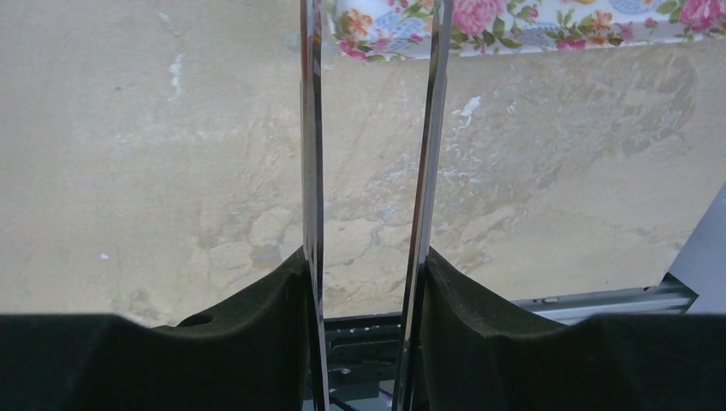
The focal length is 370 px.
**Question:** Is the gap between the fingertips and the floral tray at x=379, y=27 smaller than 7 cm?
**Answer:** nope

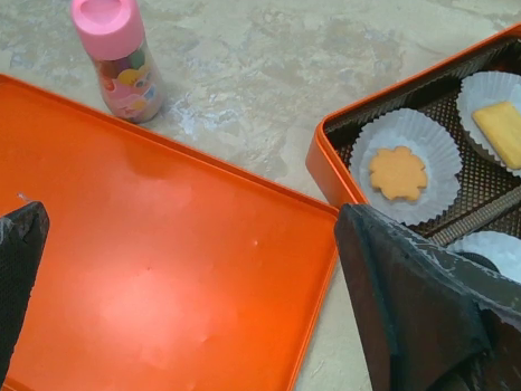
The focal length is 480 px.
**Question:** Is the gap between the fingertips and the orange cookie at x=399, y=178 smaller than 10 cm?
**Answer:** nope

